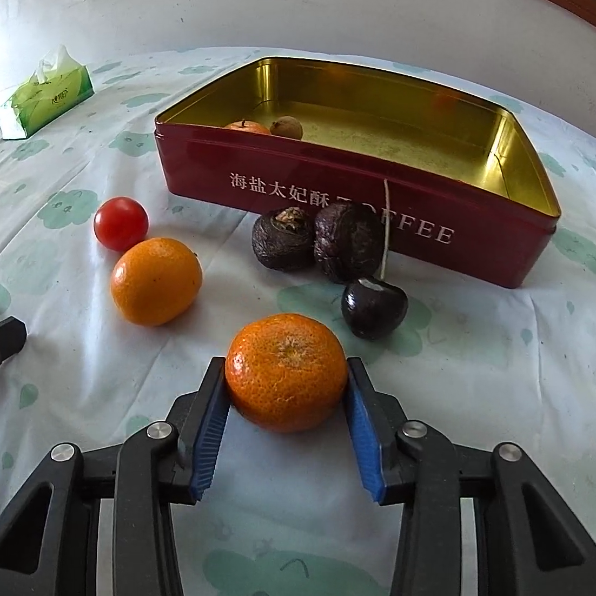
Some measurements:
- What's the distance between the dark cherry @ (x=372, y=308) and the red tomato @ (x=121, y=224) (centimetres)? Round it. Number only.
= 13
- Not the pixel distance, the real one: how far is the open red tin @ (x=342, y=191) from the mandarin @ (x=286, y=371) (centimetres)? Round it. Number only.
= 10
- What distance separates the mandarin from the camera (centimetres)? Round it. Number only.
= 10
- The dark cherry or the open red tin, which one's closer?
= dark cherry
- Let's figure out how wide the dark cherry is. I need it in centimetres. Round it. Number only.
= 3
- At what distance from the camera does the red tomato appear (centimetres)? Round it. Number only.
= 16
